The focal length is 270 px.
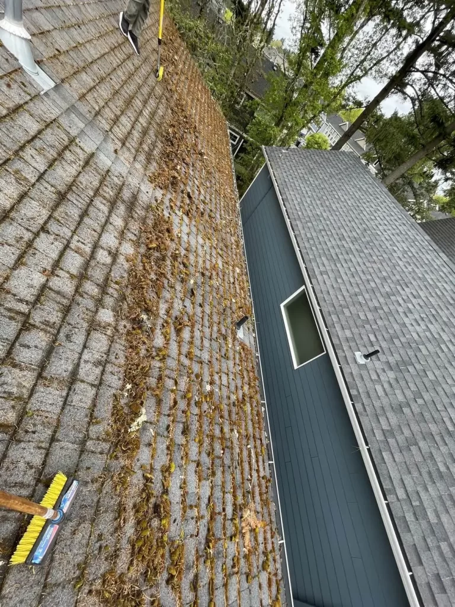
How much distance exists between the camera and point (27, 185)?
214cm

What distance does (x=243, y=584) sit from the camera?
2.66m

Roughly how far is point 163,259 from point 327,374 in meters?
4.29

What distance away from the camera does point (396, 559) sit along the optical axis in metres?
3.79

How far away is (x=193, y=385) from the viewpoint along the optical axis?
120 inches

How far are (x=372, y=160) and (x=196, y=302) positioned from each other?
1921cm

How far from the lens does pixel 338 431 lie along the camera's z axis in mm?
5246

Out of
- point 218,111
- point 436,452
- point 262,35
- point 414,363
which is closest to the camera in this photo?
point 436,452

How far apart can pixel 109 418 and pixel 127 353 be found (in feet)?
1.83

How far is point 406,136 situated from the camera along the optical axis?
14625 millimetres

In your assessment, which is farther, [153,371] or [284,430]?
[284,430]

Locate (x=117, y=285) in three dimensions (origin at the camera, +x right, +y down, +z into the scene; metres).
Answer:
(-1.05, -0.17, 2.61)

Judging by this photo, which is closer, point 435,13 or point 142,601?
point 142,601

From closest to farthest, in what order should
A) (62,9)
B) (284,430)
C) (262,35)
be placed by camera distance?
(62,9) → (284,430) → (262,35)

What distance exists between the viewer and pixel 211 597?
2344 millimetres

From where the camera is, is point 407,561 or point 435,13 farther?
point 435,13

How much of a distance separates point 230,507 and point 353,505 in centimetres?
306

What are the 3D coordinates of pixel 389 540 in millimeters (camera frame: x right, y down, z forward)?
(2352, 3444, 3982)

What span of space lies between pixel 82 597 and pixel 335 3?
1898 centimetres

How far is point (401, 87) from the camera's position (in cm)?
1366

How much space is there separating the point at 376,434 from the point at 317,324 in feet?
7.87

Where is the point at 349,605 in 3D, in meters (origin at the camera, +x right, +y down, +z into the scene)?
(1.92, 4.74, 4.31)

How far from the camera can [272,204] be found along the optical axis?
987cm
